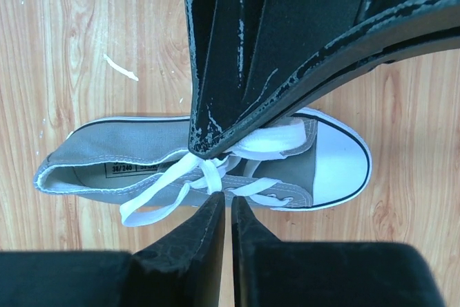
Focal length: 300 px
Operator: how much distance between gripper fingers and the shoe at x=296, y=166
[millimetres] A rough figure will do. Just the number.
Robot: 100
